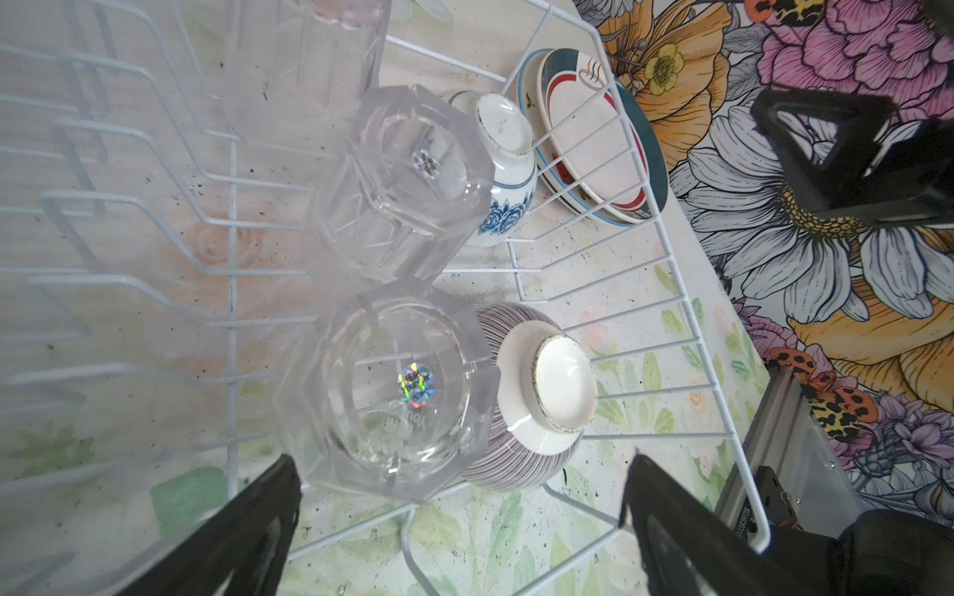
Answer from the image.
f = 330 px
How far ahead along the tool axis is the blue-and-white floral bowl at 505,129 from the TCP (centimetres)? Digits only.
18.3
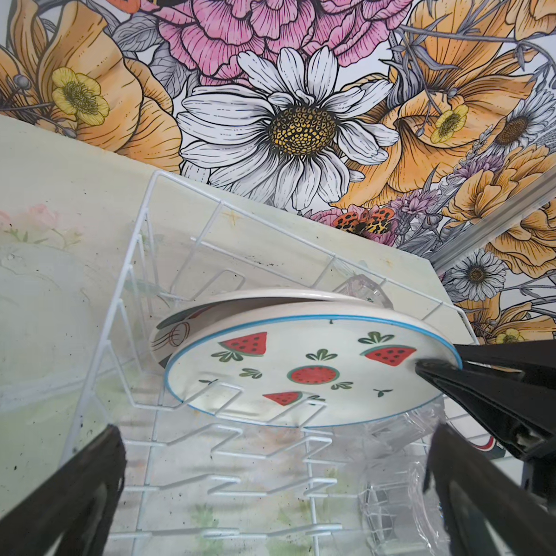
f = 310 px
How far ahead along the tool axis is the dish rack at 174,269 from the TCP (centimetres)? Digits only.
26.2
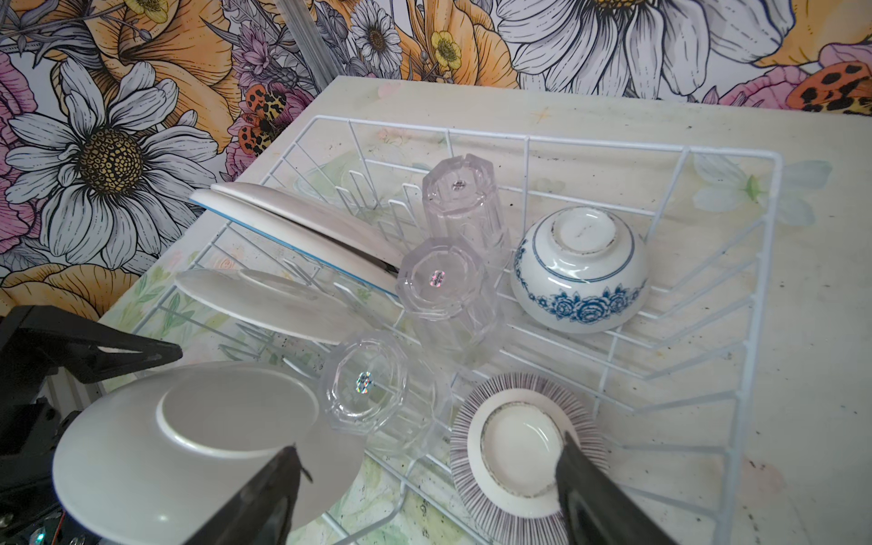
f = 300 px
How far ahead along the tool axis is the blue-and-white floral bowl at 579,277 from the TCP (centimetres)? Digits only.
15.0
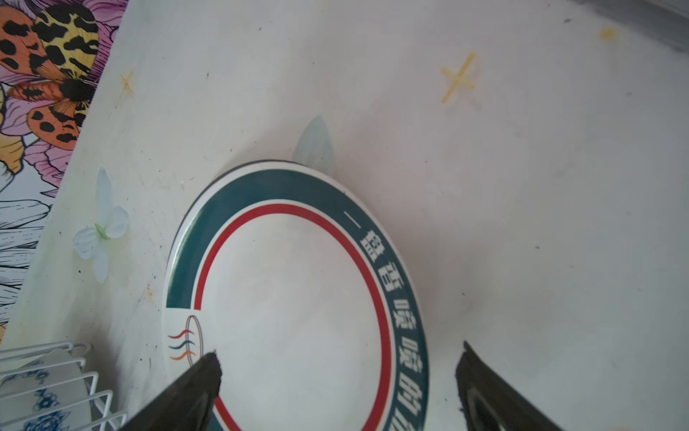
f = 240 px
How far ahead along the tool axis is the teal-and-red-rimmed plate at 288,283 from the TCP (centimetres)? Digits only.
6.2
